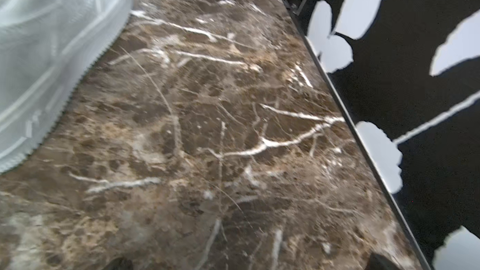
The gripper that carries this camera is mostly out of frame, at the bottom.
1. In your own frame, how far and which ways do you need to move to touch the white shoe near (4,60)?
left: 0.128 meters / up: 0.067 meters / forward: 0.062 meters
